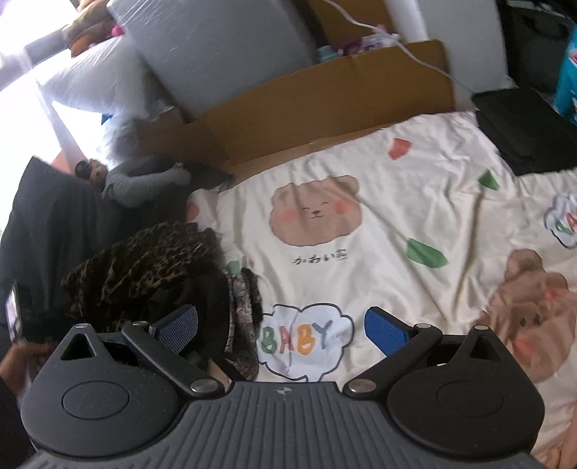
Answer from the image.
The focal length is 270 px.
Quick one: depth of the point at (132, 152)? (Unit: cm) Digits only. 78.1
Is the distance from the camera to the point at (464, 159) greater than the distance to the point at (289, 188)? Nope
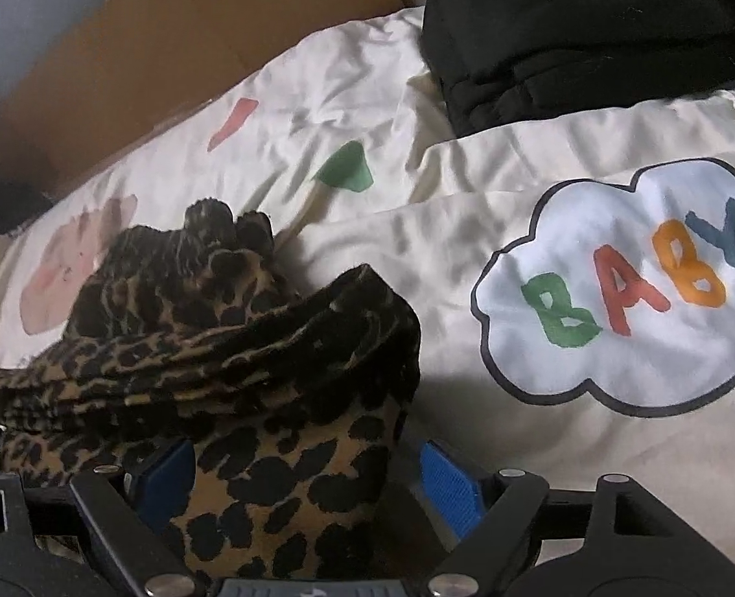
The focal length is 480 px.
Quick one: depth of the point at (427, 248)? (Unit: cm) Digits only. 24.7
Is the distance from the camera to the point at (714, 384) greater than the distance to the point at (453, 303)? Nope
